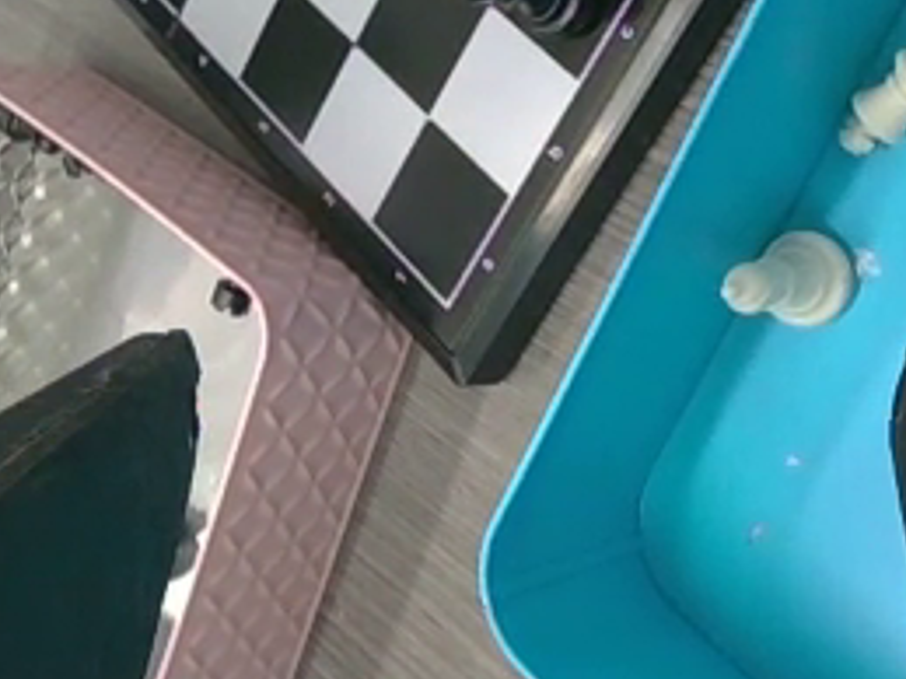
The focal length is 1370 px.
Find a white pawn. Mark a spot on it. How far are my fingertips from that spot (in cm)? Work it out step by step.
Where the fingertips would meet: at (539, 378), depth ~ 14.9 cm
White pawn: at (806, 274), depth ~ 27.3 cm
Ahead = object depth - fingertip depth = 27.3 - 14.9 = 12.4 cm
Right of the fingertips ~ 5.1 cm
Down from the fingertips ~ -0.6 cm
Distance = sqrt(ahead**2 + right**2 + down**2) = sqrt(12.4**2 + 5.1**2 + (-0.6)**2) = 13.4 cm
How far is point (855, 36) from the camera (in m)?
0.26
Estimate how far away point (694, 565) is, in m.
0.30
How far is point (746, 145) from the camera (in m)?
0.25
